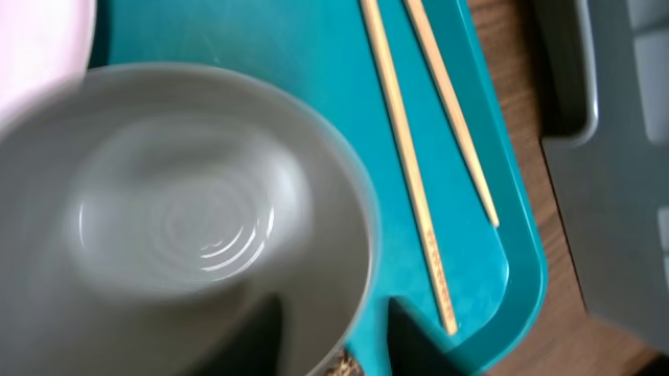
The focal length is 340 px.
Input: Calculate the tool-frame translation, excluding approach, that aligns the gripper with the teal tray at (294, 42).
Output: 1.7cm to the left, 6.5cm up.
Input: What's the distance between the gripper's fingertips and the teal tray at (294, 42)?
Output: 11.0cm.
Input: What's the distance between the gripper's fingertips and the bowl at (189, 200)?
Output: 7.5cm.
